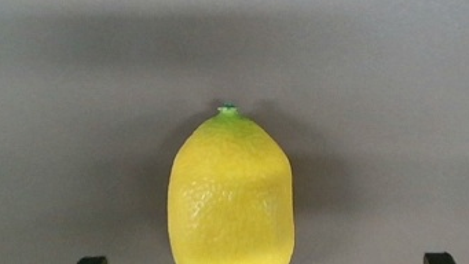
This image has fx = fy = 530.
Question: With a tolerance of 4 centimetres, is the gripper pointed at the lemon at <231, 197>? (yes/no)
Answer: yes

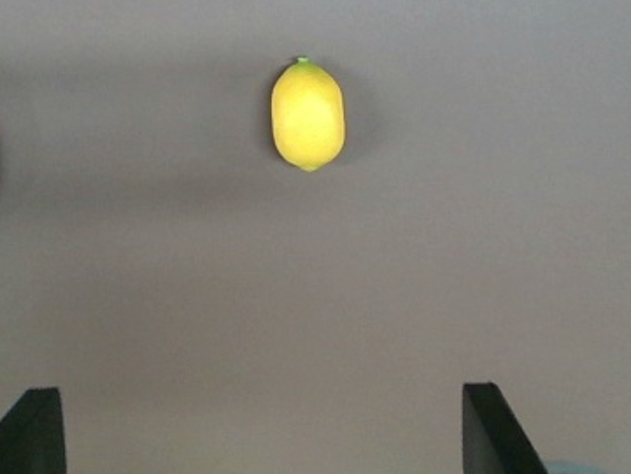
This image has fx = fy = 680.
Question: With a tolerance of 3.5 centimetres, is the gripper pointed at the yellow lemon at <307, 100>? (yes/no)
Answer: no

